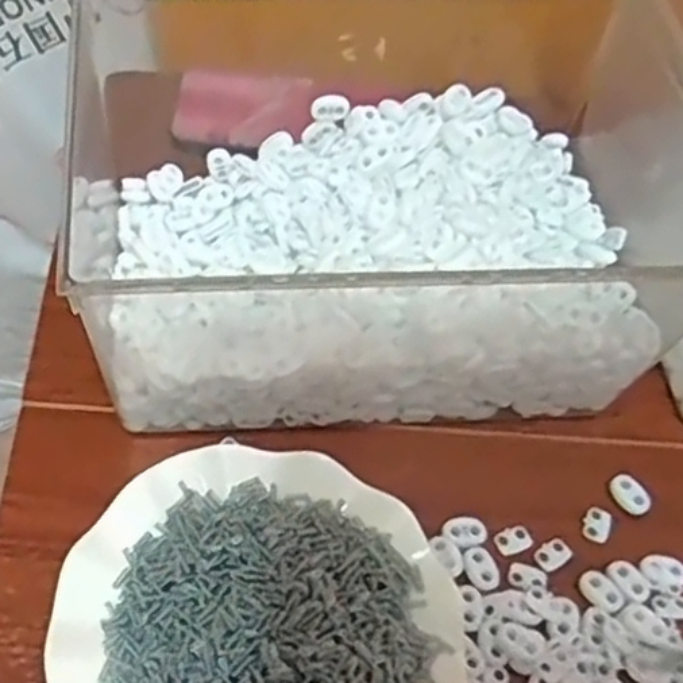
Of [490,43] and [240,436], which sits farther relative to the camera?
[490,43]

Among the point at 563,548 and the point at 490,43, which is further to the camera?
the point at 490,43

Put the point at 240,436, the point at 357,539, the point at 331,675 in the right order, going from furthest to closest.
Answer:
the point at 240,436, the point at 357,539, the point at 331,675

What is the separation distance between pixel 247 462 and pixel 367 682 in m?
0.122

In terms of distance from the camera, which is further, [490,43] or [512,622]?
[490,43]

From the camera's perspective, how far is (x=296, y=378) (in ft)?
1.430

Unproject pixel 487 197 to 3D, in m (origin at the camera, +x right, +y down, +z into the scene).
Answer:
(0.079, -0.078, 0.501)

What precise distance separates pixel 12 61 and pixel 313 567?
1.722ft

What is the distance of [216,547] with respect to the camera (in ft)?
1.331

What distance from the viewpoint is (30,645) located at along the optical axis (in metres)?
0.394

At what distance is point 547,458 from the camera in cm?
49.2

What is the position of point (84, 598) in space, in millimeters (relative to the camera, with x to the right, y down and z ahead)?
(-119, 119, 391)

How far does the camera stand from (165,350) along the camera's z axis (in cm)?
43.9

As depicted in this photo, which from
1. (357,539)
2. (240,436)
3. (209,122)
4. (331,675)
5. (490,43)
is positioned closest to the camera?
(331,675)

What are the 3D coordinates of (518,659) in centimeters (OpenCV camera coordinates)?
(8.3, 15.0, 41.7)

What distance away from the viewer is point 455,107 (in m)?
0.523

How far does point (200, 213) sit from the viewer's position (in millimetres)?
533

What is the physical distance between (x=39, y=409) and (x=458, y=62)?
0.424 m

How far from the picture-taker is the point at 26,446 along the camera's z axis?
45.0cm

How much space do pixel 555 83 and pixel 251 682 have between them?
1.575 ft

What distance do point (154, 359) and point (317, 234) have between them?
0.123 metres

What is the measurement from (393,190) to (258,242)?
8.2 centimetres

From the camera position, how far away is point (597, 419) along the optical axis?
507 mm
